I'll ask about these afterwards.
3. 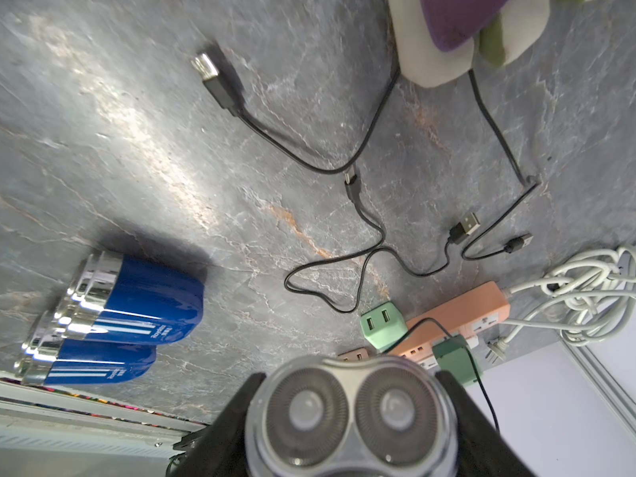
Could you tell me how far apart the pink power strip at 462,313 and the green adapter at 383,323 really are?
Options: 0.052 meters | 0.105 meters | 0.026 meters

0.105 meters

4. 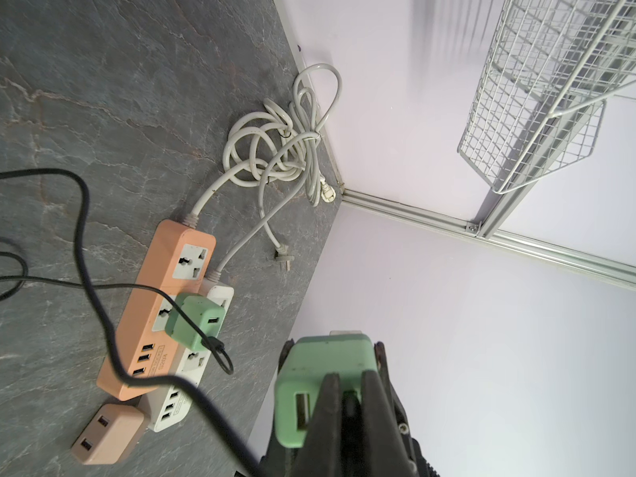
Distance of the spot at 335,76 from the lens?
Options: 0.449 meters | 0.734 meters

0.449 meters

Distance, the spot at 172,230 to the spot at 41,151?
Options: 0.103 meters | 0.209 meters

0.103 meters

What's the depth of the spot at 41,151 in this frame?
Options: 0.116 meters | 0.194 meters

0.194 meters

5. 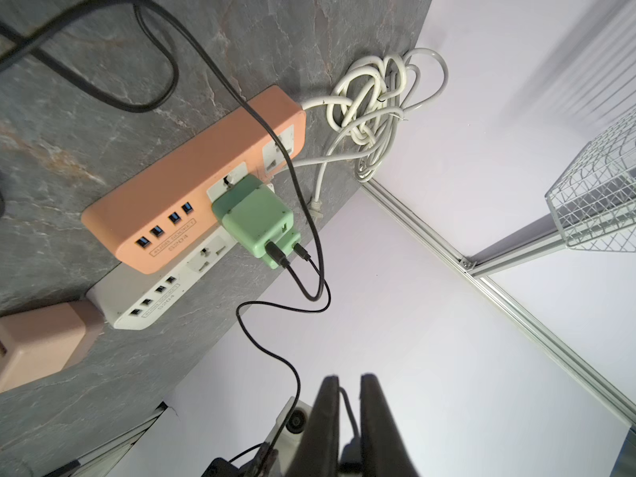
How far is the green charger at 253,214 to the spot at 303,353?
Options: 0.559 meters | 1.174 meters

0.559 meters

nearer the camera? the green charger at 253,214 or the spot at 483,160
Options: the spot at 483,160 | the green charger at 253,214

the green charger at 253,214

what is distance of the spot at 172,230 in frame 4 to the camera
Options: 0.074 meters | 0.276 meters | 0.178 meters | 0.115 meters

0.276 meters

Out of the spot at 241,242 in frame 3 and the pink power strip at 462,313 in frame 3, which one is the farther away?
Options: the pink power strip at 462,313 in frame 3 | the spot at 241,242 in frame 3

the pink power strip at 462,313 in frame 3

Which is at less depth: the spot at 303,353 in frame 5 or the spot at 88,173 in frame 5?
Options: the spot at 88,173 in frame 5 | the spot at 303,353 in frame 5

the spot at 88,173 in frame 5

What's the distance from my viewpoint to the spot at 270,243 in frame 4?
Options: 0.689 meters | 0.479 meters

0.479 meters

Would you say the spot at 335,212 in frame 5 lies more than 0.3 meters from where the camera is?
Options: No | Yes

Yes

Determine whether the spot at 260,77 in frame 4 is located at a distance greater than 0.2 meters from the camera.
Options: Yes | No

Yes

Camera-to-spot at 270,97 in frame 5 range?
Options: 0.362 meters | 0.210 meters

0.210 meters

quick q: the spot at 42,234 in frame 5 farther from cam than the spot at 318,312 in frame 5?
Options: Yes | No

No

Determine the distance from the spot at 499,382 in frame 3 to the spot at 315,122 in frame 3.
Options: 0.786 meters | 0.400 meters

0.786 meters

